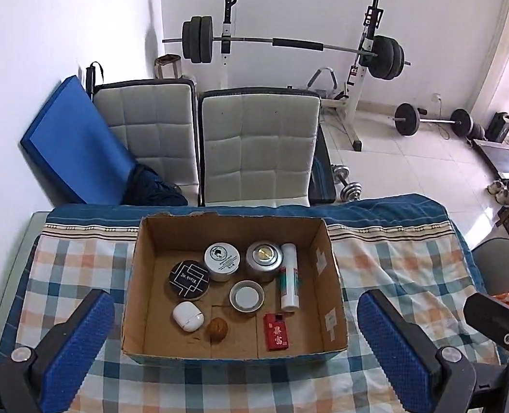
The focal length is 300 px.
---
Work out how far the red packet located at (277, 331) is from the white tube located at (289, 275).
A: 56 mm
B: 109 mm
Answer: B
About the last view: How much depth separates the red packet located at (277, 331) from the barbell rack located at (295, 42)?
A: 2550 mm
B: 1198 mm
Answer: B
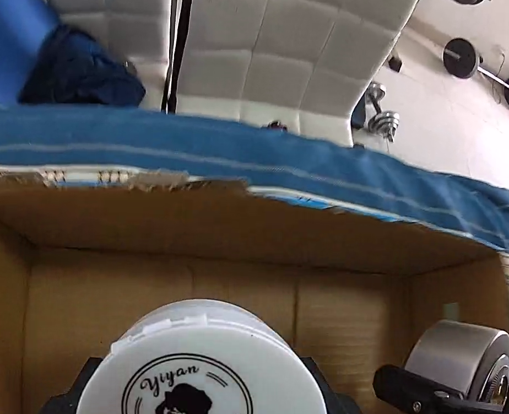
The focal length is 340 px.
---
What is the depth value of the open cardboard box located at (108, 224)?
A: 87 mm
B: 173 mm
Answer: B
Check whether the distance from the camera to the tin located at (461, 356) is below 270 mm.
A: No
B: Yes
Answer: B
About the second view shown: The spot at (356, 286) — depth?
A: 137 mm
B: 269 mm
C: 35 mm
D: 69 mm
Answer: B
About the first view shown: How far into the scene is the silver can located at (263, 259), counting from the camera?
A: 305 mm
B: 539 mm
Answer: B
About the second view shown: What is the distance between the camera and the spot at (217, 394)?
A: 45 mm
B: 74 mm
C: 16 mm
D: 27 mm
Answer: B
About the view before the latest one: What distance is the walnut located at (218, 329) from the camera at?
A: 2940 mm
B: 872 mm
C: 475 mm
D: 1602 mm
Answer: C
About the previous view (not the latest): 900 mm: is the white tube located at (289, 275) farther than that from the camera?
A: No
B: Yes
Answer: A
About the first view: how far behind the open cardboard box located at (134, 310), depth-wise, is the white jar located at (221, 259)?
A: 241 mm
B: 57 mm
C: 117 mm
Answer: C
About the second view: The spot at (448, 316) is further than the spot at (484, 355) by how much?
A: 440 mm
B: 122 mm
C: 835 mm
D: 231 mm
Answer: B
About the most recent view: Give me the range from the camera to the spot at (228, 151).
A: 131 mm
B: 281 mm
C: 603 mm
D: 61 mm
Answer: B
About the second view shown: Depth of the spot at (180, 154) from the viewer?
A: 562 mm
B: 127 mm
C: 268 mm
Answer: C
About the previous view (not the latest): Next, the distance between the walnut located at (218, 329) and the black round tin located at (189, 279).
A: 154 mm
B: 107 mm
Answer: B
